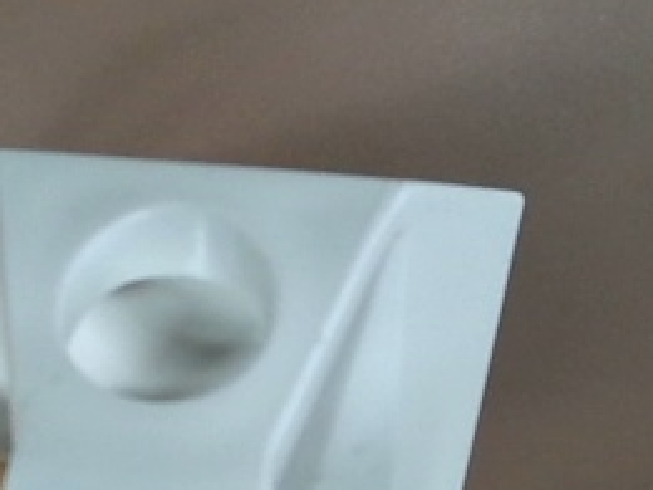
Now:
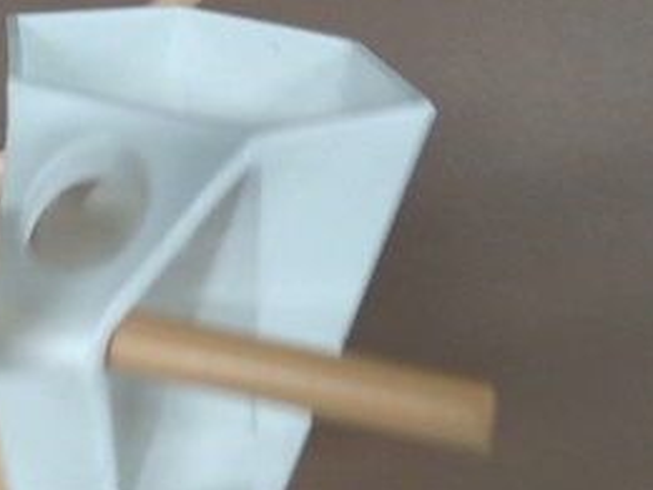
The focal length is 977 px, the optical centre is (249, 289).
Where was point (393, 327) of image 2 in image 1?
hidden
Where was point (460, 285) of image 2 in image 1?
hidden
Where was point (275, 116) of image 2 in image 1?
moved
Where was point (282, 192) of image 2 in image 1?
moved
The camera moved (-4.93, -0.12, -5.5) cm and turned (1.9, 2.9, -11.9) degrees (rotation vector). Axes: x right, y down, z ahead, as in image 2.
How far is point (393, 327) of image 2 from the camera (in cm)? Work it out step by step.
Match in image 1: hidden, so can't triangulate
Depth by eye ≈ 43.0 cm
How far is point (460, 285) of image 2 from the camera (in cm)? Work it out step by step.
Match in image 1: hidden, so can't triangulate
Depth by eye ≈ 43.3 cm
